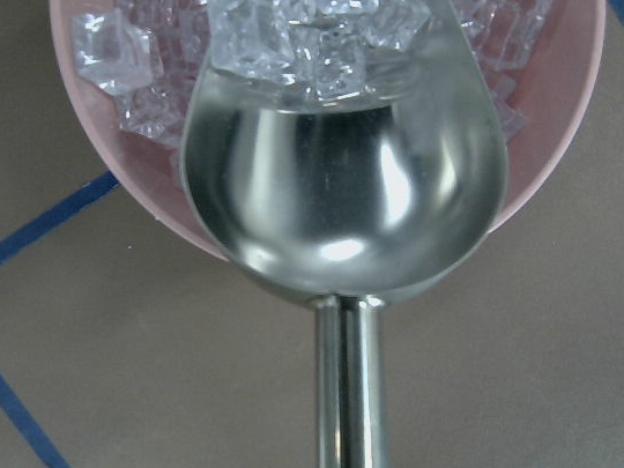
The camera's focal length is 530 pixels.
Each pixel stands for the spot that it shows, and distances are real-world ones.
### Estimate the distance that separates the spot at pixel (x=591, y=363) and the spot at pixel (x=239, y=29). Roughly is fine.
approximately 26 cm

### How much farther from the viewer is the spot at pixel (x=221, y=118) than the spot at pixel (x=380, y=387)? Roughly is fine.
approximately 4 cm

### Work out how far the spot at pixel (x=439, y=325) is from the camera's viewpoint. Roughly is fine.
approximately 30 cm

### depth of the spot at pixel (x=524, y=108)
Roughly is fine.
approximately 22 cm

### Along the viewing direction, how far away is the spot at pixel (x=591, y=363)? Roughly is fine.
approximately 31 cm

### farther from camera: the spot at pixel (x=563, y=52) than the spot at pixel (x=239, y=29)? Write 1 for yes and 0 for no.
1

